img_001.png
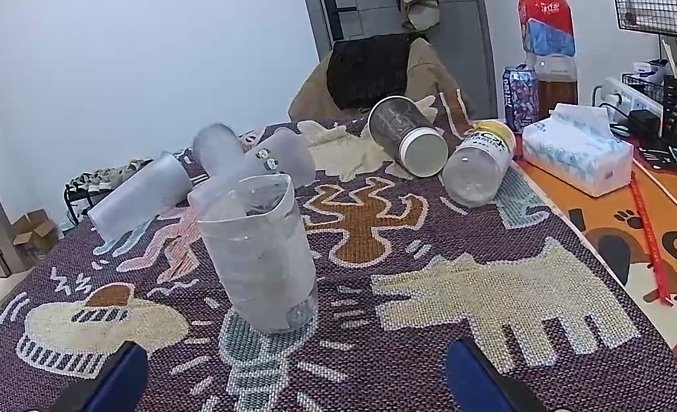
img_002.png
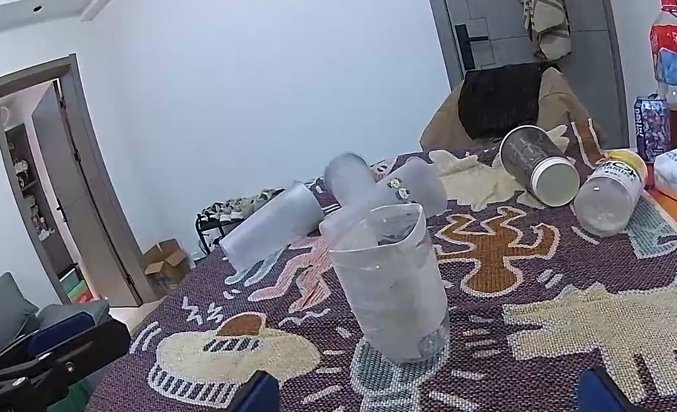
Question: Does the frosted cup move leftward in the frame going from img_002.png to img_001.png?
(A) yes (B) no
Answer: A

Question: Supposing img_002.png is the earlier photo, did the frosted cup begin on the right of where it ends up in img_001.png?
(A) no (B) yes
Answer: B

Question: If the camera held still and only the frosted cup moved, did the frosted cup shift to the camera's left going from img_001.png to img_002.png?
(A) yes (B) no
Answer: B

